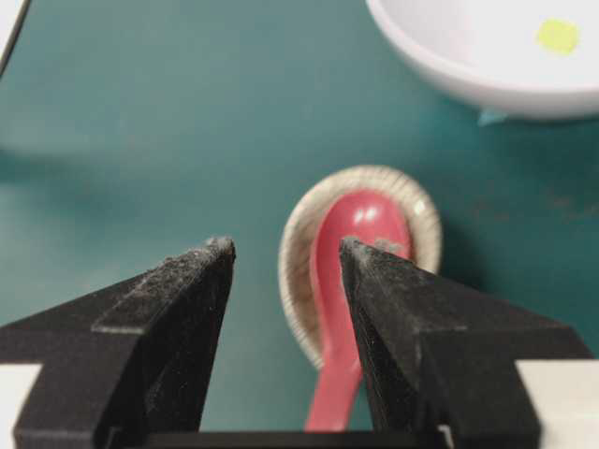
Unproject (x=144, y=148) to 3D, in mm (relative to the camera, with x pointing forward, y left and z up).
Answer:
(327, 81, 46)

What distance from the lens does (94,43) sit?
38.0 centimetres

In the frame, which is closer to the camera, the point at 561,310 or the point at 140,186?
the point at 561,310

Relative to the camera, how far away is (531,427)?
7.6cm

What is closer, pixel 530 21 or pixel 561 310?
pixel 561 310

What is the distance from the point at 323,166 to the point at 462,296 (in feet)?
0.63

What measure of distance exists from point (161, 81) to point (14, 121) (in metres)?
0.09

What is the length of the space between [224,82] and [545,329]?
0.28 m

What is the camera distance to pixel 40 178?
0.33 meters

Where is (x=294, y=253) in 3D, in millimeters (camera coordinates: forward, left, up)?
(248, 1, -8)

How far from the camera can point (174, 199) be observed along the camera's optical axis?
30.6 cm

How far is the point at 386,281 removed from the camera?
0.386ft

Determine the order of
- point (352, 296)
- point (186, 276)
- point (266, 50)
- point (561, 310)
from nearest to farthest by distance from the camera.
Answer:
point (186, 276) < point (352, 296) < point (561, 310) < point (266, 50)

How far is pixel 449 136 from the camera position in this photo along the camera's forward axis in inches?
11.13

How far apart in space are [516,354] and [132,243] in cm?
24.4

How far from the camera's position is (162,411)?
113mm

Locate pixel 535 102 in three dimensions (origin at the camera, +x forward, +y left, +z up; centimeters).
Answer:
(21.5, -8.5, 4.6)

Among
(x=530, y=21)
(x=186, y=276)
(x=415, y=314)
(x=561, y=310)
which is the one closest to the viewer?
(x=415, y=314)

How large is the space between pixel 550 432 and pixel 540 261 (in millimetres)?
179

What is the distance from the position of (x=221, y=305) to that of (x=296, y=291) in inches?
3.97

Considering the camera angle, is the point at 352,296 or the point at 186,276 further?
the point at 352,296

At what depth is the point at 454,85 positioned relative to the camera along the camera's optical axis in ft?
0.74

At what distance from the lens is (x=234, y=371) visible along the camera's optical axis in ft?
0.84
